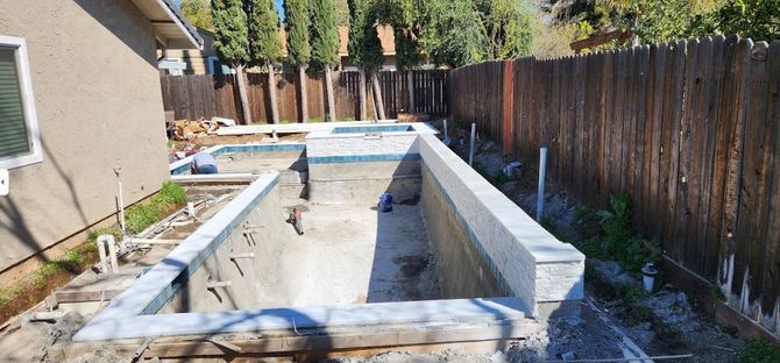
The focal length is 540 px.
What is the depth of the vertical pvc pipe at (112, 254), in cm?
537.1
